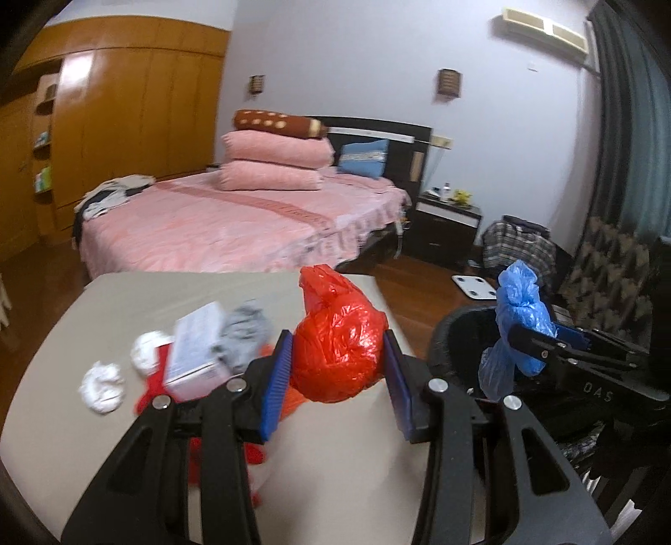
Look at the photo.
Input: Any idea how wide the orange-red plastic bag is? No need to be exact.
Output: 4 centimetres
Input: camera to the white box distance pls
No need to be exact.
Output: 18 centimetres
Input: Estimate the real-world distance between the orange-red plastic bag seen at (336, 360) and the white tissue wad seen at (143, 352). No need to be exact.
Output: 23 centimetres
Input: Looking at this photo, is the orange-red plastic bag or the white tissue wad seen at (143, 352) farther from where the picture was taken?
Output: the white tissue wad
